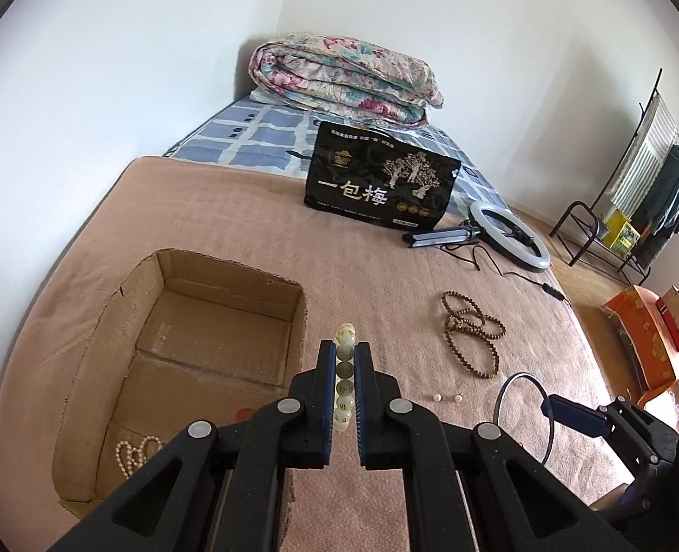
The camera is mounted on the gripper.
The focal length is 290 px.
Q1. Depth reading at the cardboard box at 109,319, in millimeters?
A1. ~190 millimetres

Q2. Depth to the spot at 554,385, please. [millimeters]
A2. ~339 millimetres

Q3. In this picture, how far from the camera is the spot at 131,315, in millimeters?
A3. ~223 millimetres

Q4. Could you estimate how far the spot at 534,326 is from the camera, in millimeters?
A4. ~425 millimetres

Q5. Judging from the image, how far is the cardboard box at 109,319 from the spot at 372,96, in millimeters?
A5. ~1093 millimetres

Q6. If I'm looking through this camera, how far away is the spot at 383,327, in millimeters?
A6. ~341 millimetres

